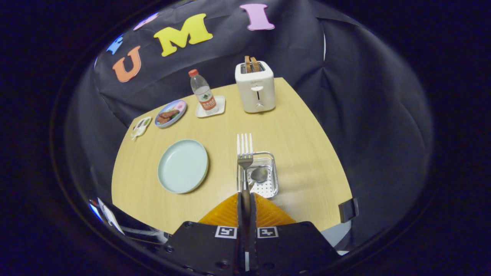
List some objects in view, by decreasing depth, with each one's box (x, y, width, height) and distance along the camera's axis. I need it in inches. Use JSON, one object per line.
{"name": "blue plate", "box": [154, 100, 33, 28], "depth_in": 23.4}
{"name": "white square plate", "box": [195, 95, 31, 23], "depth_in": 22.2}
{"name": "plastic bottle", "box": [188, 69, 31, 46], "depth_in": 15.0}
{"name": "light green plate", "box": [157, 140, 51, 54], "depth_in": 14.3}
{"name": "white toaster", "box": [235, 61, 40, 52], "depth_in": 13.7}
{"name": "metal spoon", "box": [251, 167, 17, 15], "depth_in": 11.7}

